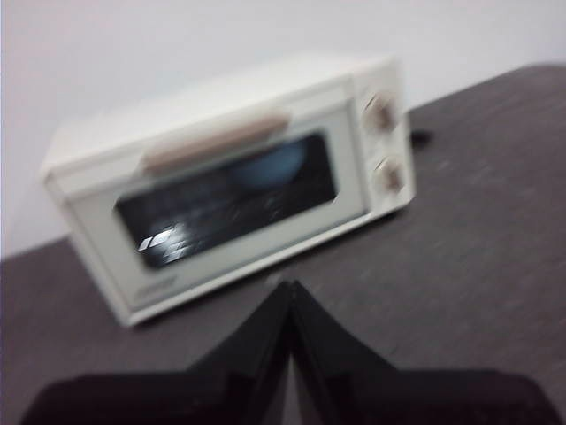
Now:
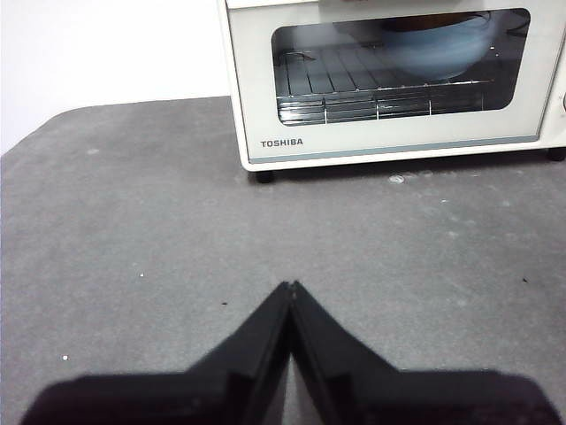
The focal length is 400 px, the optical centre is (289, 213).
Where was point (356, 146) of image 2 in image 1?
[228, 265]
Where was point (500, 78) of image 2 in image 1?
[324, 177]
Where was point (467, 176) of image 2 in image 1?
[328, 255]
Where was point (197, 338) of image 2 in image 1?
out of view
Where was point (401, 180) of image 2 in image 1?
[275, 279]
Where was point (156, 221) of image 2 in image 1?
hidden
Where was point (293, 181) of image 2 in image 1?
[180, 311]
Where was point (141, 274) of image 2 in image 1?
out of view
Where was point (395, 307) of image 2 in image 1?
out of view
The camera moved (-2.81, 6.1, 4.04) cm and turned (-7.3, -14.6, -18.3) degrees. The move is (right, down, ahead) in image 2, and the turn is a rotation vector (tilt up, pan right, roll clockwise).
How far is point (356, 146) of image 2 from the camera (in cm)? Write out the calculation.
Same point in image 1: (228, 265)
Lens distortion: small
Corrected for the turn = (228, 265) rotated by (7.3, 14.6, 18.3) degrees = (324, 209)
Shift in y = 209 − 146 = 63 px
Pixels from centre = 209 − 213 = -4 px
Depth = (focal length × move down − pixels from centre × move ahead) / shift = (400 × 6.1 − (-4) × 4.04) / 63 = (2440 − (-16.16)) / 63 = 2456.16 / 63 = 39.0 cm
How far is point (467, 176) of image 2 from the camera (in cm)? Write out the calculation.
Same point in image 1: (328, 255)
Lens distortion: small
Corrected for the turn = (328, 255) rotated by (7.3, 14.6, 18.3) degrees = (425, 233)
Shift in y = 233 − 176 = 57 px
Pixels from centre = 233 − 213 = 20 px
Depth = (focal length × move down − pixels from centre × move ahead) / shift = (400 × 6.1 − 20 × 4.04) / 57 = (2440 − 80.8) / 57 = 2359.2 / 57 = 41.4 cm
